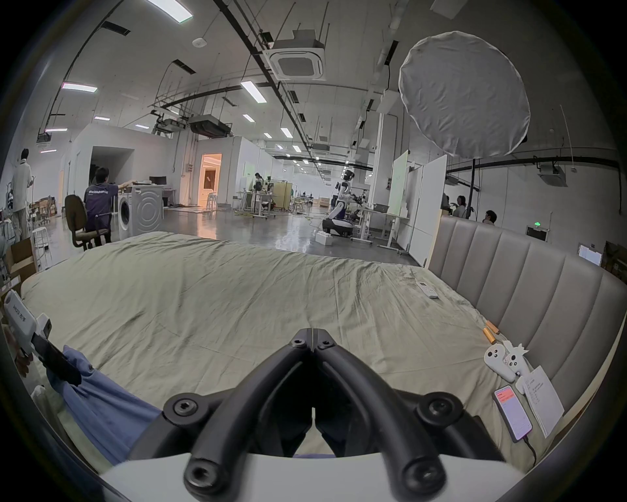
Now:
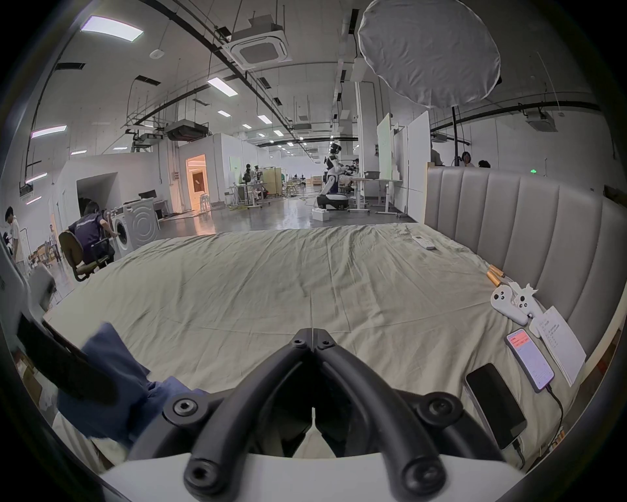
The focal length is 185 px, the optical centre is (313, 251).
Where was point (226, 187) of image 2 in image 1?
[236, 191]
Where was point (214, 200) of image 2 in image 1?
[221, 200]
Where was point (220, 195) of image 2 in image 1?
[228, 197]
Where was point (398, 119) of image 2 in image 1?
[414, 156]
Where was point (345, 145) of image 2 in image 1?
[358, 173]
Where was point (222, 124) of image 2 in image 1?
[245, 127]
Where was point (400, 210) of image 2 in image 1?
[402, 247]
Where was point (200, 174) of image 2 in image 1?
[213, 171]
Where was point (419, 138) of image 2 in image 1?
[434, 180]
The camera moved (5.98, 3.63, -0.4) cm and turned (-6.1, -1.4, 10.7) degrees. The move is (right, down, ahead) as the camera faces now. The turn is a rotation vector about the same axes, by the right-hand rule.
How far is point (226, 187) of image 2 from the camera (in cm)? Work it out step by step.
In image 1: (236, 191)
Lens distortion: too large to triangulate
Depth ~ 628.3 cm
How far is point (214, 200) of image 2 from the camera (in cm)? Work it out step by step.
In image 1: (221, 200)
Lens distortion: too large to triangulate
Depth ~ 638.0 cm
